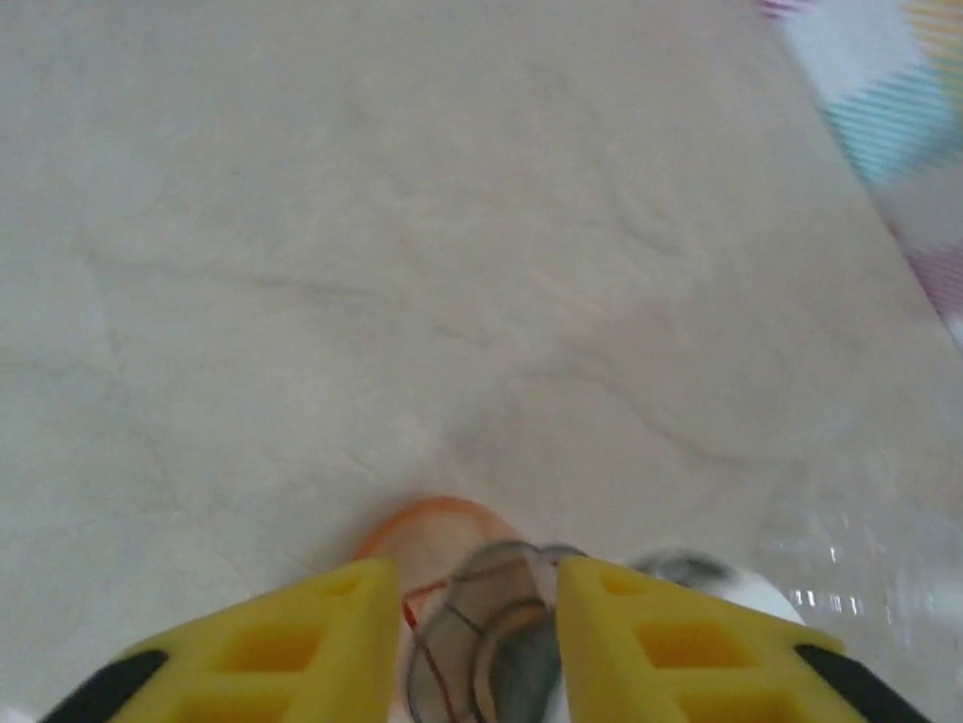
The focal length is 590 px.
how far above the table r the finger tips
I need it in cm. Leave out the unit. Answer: 19.6
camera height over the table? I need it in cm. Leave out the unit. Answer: 27.8
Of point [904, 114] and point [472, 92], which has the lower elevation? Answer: point [472, 92]
